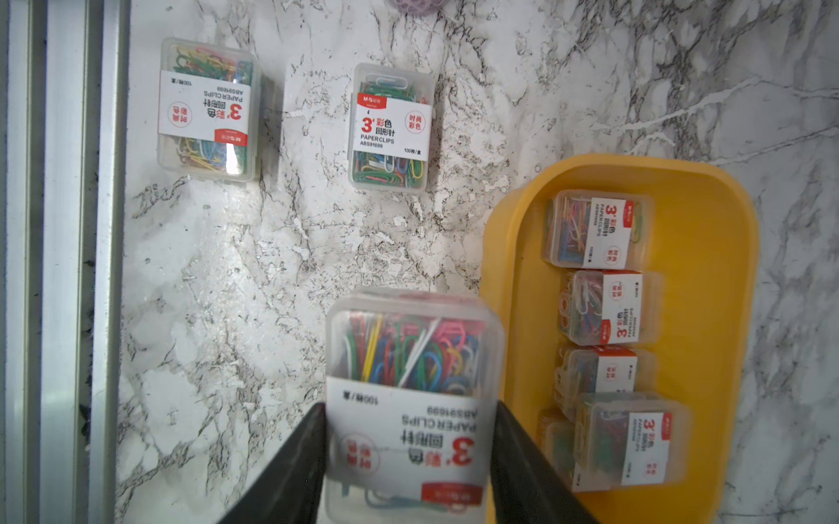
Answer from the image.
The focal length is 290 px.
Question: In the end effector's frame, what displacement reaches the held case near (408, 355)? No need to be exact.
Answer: 1 mm to the left, then 28 mm up, then 1 mm back.

